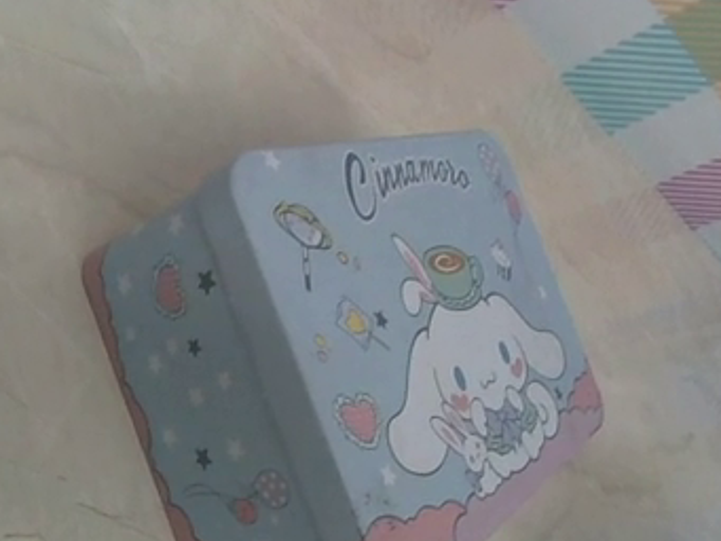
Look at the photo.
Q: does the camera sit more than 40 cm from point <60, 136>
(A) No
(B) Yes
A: A
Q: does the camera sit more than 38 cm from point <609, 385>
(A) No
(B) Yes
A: B
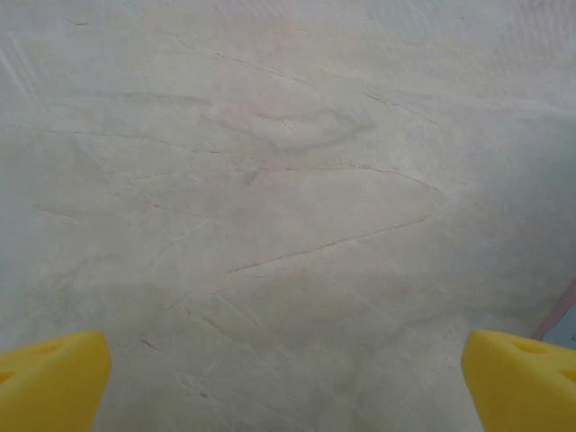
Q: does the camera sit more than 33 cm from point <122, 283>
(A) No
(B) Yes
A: A
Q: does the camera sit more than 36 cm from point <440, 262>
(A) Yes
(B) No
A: B
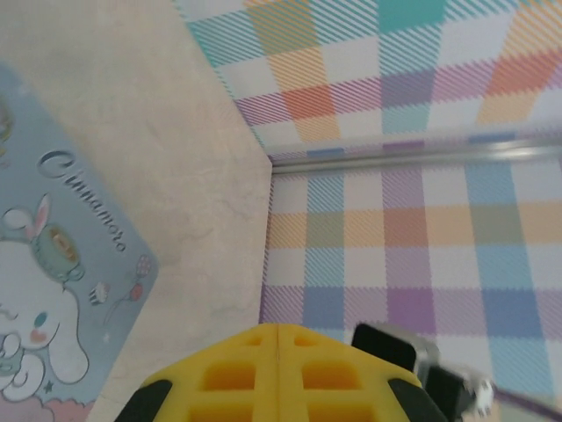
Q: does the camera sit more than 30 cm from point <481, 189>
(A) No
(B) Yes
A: B
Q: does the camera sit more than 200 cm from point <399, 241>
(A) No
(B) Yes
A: A
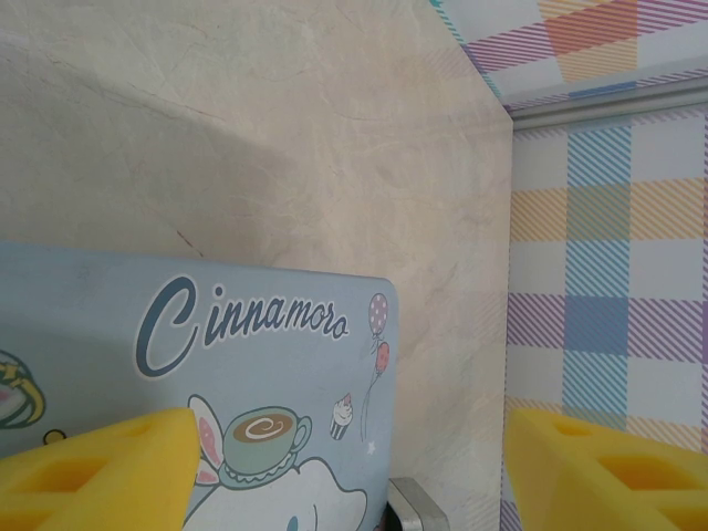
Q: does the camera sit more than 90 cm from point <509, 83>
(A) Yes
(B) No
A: B
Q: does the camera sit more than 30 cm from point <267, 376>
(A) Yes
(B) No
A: B
